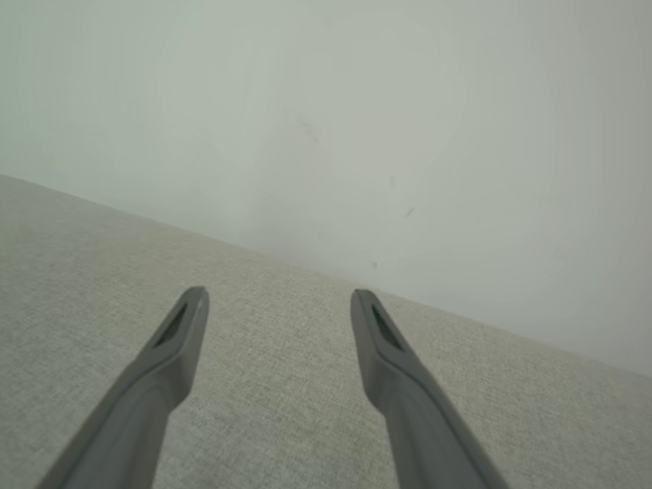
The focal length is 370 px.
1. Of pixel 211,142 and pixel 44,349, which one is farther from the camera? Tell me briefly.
Pixel 211,142, I'd say.
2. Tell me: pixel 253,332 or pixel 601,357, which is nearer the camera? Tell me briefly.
That's pixel 253,332.
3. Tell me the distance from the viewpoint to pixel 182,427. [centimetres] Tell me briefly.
Somewhere near 14 cm.
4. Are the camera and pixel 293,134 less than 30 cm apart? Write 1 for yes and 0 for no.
0
